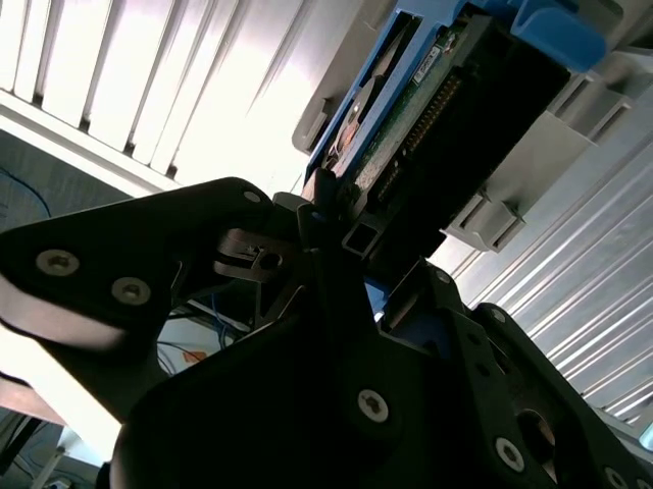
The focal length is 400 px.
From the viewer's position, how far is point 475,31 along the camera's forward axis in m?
0.096

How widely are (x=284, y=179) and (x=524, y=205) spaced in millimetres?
211

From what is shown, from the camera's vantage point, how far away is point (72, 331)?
0.068 metres

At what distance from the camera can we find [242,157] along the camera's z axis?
0.349 metres

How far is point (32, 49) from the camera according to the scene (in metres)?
0.313

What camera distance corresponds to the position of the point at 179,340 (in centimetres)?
145.8

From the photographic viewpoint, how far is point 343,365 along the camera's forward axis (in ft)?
0.233

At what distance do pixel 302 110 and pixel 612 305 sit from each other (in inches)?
14.18

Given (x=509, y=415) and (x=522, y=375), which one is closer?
(x=509, y=415)

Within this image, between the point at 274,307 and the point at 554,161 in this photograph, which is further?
the point at 554,161

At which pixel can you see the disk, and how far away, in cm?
[408, 133], 10.8 cm

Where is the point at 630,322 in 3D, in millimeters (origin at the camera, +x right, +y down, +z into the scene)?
(314, 83, 413)

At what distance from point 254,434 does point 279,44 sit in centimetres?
29.9

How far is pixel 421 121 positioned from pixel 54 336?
0.094 metres

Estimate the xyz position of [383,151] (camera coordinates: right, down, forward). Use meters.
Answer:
(0.017, -0.028, 0.123)

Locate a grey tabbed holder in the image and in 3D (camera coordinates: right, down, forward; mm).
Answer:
(500,195), at (149, -40, 343)

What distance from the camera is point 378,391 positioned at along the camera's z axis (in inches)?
2.75

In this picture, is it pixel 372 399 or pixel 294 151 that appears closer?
pixel 372 399

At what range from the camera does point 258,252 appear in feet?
0.368
